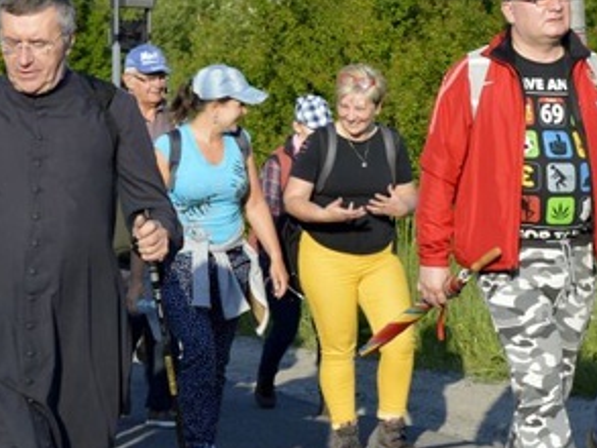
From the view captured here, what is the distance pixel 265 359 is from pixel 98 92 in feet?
17.4

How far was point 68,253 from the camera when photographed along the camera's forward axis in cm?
605

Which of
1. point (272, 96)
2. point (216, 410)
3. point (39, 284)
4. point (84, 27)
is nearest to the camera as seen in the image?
point (39, 284)

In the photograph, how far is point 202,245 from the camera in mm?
9587

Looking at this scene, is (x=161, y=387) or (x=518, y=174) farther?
(x=161, y=387)

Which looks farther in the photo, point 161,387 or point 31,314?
point 161,387

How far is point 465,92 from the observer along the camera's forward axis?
725cm

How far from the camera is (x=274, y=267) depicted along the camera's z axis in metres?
9.82

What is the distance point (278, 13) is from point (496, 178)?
17153 millimetres

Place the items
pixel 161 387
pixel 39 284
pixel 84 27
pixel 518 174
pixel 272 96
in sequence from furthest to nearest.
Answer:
pixel 84 27, pixel 272 96, pixel 161 387, pixel 518 174, pixel 39 284

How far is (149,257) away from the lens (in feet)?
20.2

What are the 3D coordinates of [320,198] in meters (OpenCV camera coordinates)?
(0.11, -0.12, 9.77)

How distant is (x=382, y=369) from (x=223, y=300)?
0.82 m

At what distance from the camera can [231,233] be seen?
9.67m

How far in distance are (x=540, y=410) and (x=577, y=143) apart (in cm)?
97

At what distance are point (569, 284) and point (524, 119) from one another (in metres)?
0.63

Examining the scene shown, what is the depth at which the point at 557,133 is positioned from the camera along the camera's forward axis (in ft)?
23.8

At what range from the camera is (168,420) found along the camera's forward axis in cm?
1088

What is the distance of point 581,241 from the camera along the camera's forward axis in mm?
7330

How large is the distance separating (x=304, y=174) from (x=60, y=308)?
152 inches

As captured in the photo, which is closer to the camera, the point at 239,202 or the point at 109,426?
the point at 109,426

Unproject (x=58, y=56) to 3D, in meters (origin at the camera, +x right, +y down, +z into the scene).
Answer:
(-0.74, -0.51, 6.11)

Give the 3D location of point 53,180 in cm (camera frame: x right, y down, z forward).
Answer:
(-74, -13, 607)
